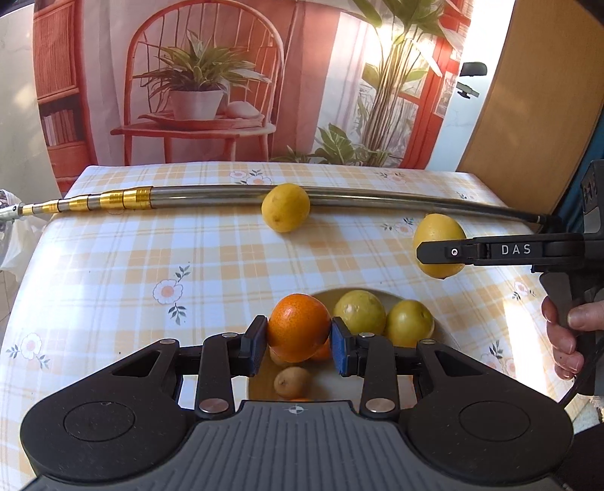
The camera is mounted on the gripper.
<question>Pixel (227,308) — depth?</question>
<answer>25.8 cm</answer>
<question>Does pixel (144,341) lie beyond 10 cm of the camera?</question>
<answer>yes</answer>
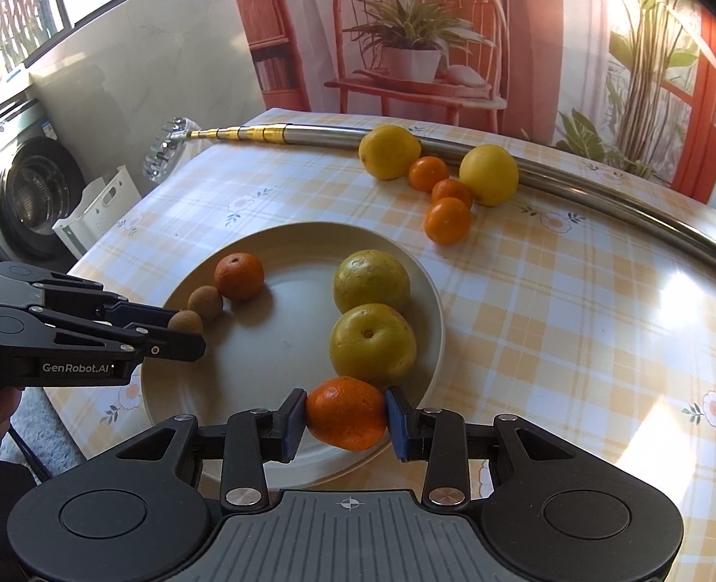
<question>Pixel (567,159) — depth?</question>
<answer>36.3 cm</answer>
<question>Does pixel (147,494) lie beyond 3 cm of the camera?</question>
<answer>yes</answer>
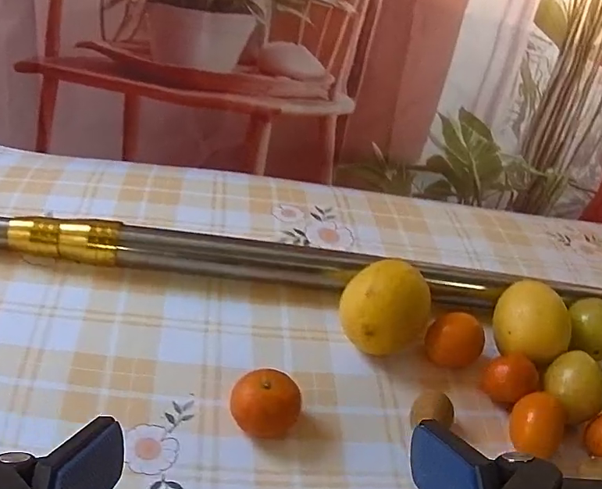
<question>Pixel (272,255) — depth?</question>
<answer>38.5 cm</answer>
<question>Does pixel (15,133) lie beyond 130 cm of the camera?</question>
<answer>no</answer>
